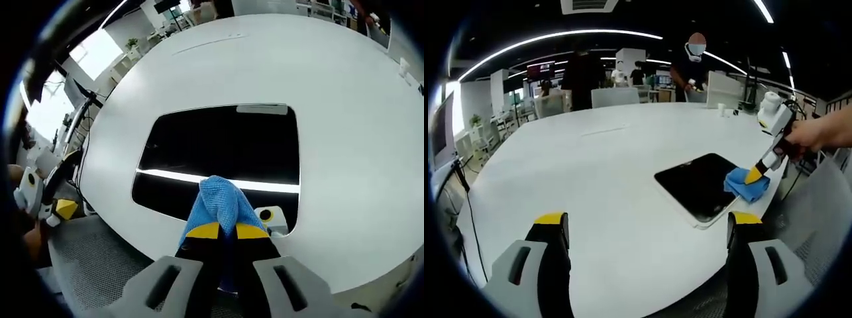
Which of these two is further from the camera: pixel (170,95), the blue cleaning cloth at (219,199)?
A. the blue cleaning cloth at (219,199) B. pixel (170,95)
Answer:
B
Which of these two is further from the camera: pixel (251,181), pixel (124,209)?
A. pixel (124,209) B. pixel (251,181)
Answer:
A
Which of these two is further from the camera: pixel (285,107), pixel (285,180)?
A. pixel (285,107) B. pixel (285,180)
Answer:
A
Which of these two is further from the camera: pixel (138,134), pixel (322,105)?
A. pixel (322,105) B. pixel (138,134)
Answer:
B
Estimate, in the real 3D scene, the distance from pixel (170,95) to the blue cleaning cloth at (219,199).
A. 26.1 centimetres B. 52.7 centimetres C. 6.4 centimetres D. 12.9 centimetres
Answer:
A
